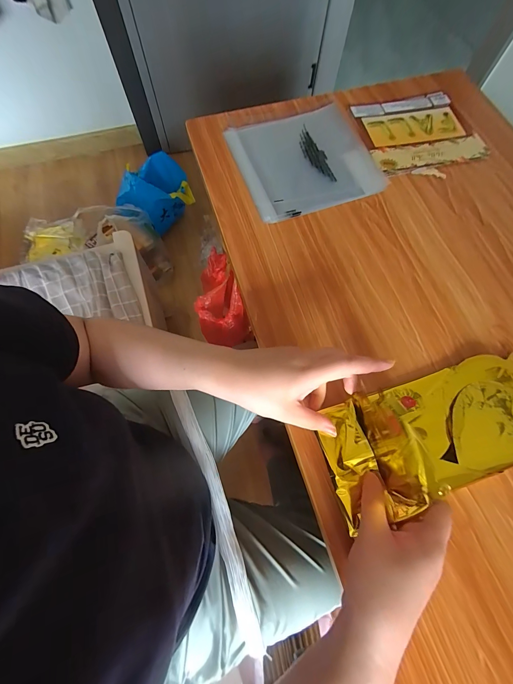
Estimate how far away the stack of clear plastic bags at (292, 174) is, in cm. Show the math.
Opposite edges: (243, 179), (363, 143)
Physical size ≈ 20.3 cm
Apparent size = √((363 − 243)² + (179 − 143)²) = 125 px
Focal length ≈ 280 px
Depth = focal length × physical size / apparent size = 280 × 20.3 / 125 = 45.5 cm
